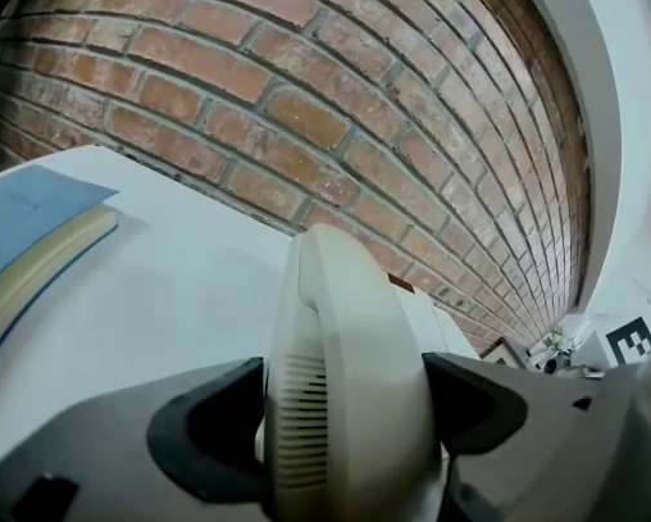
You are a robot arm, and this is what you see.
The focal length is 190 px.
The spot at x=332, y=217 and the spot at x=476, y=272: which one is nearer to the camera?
It looks like the spot at x=332, y=217 is nearer.

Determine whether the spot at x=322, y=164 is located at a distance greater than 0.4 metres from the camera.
no

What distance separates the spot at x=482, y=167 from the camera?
Estimated at 0.277 metres.

